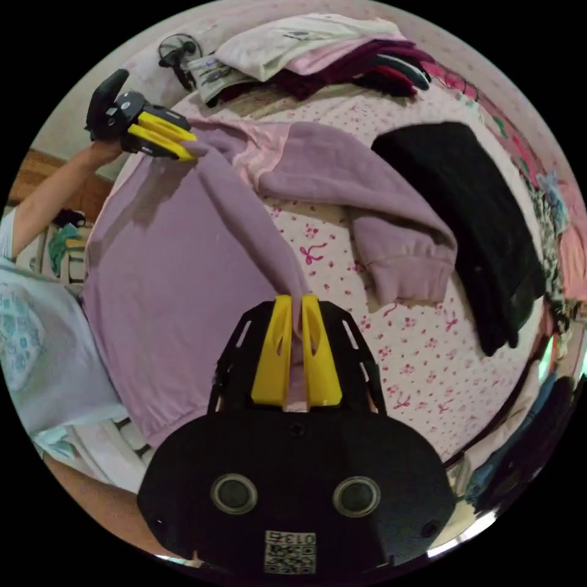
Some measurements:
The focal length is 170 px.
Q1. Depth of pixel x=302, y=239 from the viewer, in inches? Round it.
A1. 7

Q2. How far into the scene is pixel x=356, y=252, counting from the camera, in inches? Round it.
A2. 7

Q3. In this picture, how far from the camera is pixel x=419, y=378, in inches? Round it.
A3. 7

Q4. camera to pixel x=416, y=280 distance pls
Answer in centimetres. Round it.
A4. 15

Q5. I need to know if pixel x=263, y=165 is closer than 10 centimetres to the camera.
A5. no

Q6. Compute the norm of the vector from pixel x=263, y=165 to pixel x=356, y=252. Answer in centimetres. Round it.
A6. 17

